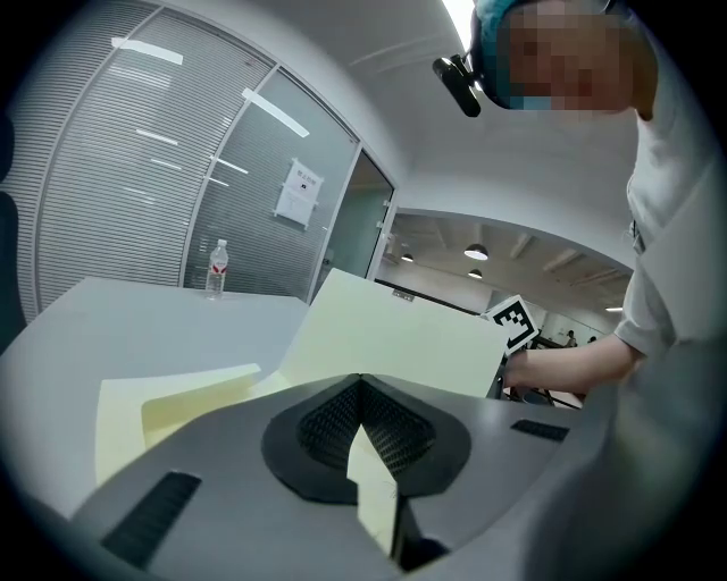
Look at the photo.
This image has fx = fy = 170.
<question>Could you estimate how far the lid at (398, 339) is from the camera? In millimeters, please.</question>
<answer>235 millimeters</answer>
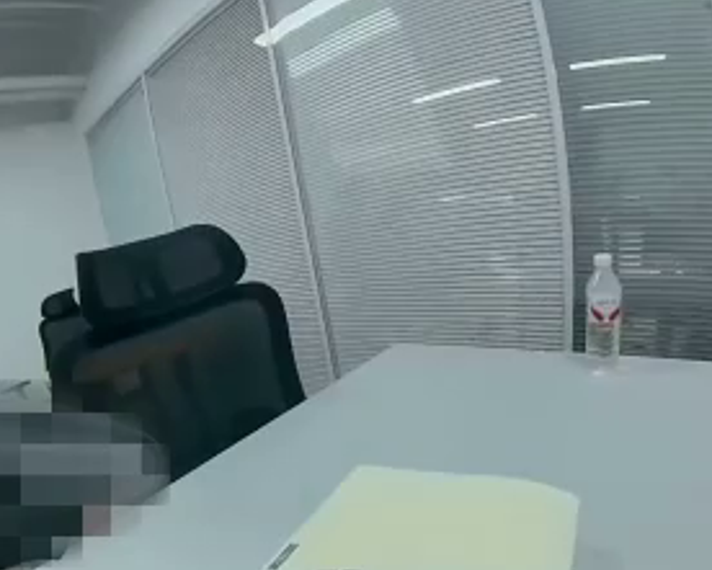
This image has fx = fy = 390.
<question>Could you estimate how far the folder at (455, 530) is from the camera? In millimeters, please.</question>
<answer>288 millimeters</answer>
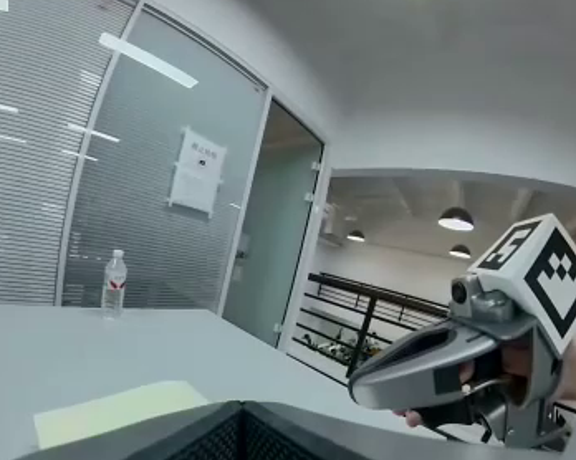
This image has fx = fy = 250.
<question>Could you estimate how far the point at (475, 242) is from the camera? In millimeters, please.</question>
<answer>4464 millimeters</answer>
